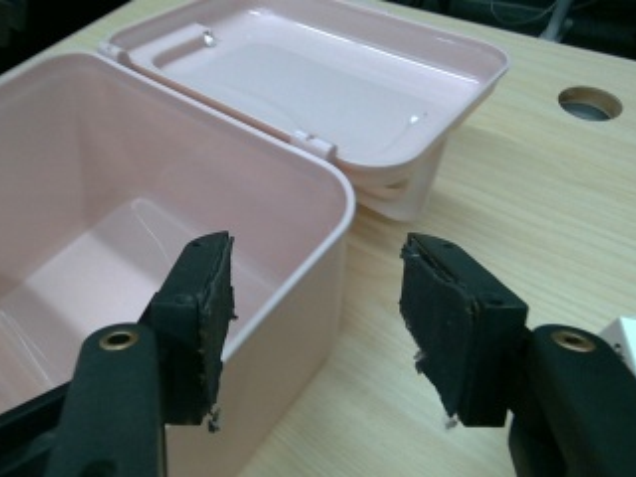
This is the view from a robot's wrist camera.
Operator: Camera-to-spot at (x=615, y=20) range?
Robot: 162.1cm
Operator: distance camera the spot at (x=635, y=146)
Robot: 36.6cm
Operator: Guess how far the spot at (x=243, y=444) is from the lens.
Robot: 20.3cm
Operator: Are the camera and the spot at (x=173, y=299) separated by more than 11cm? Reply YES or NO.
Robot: NO
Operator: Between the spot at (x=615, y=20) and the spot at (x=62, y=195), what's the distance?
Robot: 195.7cm
